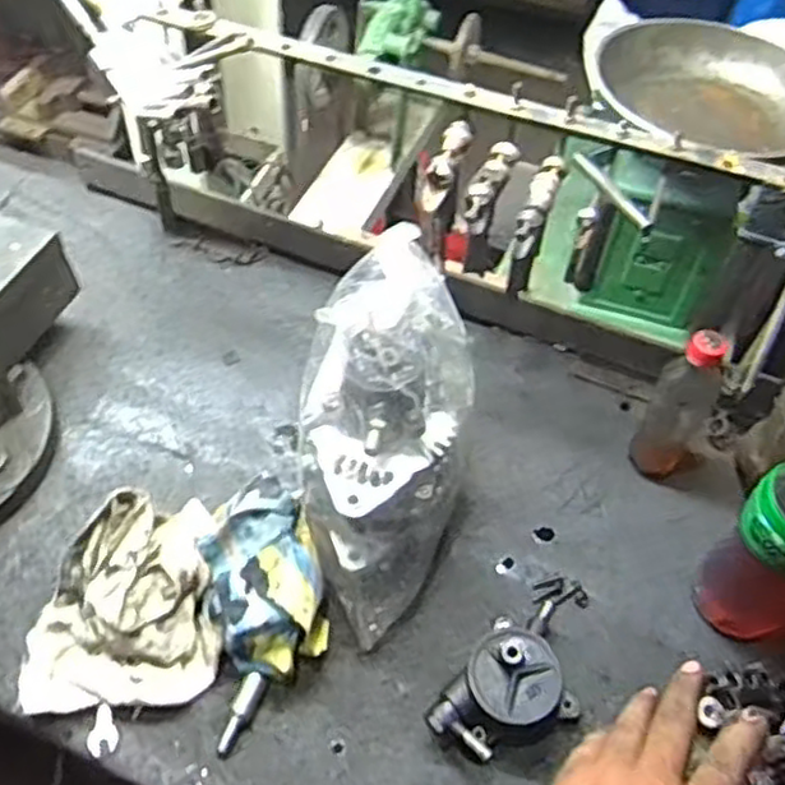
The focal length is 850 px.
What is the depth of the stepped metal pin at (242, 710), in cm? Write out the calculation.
Endpoints: (259, 672), (220, 758)
Actual size ≈ 8.1 cm
Apparent size = √((259 - 220)² + (758 - 672)²) = 94 px
Depth = focal length · actual size / apparent size = 850 · 8.1 / 94 = 73.2 cm
